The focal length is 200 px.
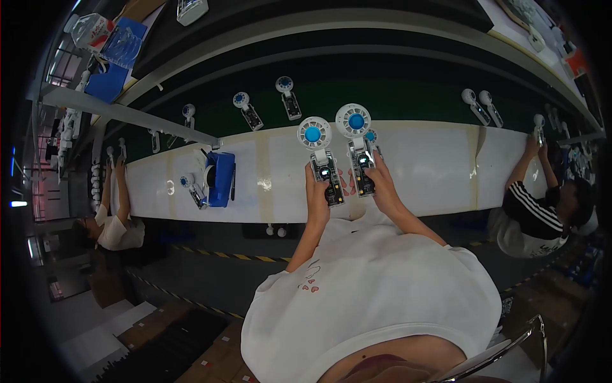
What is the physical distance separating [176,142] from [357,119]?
85.8 cm

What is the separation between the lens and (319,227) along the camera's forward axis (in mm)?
369

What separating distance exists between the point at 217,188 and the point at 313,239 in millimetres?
447

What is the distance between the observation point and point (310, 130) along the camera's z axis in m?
0.333

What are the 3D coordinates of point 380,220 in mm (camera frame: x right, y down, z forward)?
(177, 84, 487)

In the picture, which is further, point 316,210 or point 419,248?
point 316,210

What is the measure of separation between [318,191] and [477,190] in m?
0.655

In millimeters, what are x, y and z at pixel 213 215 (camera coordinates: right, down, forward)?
(-401, 108, 718)

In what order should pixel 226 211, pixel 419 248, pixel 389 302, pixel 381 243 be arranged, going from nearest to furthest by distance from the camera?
pixel 389 302 < pixel 419 248 < pixel 381 243 < pixel 226 211

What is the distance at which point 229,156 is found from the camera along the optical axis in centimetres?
66.7

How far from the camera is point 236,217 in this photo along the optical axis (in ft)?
2.303

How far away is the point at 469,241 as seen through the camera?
3.792 feet

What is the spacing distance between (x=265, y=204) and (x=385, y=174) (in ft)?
1.519

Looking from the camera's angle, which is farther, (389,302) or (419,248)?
(419,248)

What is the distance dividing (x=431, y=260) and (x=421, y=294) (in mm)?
61

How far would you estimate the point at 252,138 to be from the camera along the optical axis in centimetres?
68.6

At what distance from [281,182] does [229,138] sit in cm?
27.4

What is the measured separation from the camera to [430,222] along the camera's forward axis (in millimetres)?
1237

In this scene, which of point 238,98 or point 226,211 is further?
point 226,211

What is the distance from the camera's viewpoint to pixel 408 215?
1.144ft

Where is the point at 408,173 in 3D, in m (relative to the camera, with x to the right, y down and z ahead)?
(0.321, -0.048, 0.603)

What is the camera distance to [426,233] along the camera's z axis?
1.164 feet

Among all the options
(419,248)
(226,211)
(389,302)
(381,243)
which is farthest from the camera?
(226,211)
